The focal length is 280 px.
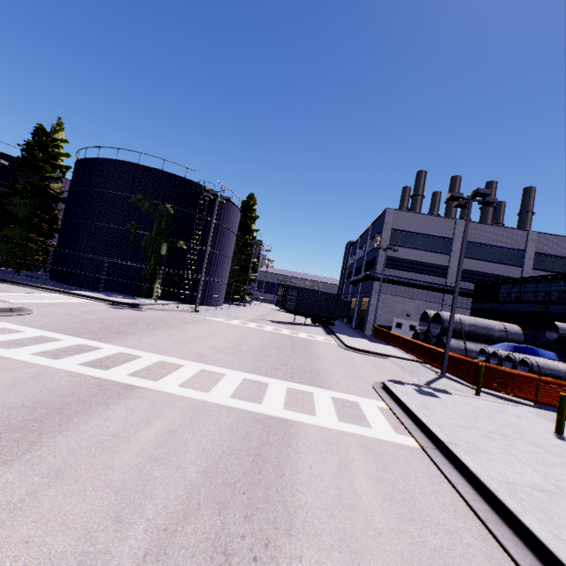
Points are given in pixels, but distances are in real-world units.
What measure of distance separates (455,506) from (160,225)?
2793 centimetres

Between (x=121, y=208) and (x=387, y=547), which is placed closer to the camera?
(x=387, y=547)

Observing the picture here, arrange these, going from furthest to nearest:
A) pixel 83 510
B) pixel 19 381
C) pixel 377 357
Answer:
pixel 377 357, pixel 19 381, pixel 83 510

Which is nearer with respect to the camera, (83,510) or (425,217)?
(83,510)

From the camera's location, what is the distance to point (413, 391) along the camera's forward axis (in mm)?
10297

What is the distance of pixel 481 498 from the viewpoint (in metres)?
4.77

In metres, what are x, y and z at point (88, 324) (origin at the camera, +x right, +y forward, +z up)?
(-8.58, 12.52, -1.82)

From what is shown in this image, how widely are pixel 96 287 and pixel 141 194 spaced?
9489mm

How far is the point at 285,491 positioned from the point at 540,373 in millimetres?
15912

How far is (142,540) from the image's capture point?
2.98 meters

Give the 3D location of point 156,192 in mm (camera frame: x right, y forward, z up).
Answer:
(-11856, 26625, 8528)

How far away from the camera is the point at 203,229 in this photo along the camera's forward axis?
2945 centimetres

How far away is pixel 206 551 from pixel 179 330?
12.9 metres

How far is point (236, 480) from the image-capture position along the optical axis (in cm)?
418

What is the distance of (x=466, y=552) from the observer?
143 inches

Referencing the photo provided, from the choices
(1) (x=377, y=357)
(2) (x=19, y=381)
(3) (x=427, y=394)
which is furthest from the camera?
(1) (x=377, y=357)

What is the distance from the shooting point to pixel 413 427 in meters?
7.34

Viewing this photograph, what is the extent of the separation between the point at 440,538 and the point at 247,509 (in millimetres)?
2634

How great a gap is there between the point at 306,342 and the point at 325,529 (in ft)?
51.0

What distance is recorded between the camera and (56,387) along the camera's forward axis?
601 cm

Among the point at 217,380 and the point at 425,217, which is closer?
the point at 217,380

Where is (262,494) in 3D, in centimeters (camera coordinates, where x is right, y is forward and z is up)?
(-29, 398, -298)

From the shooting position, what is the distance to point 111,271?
25766 millimetres
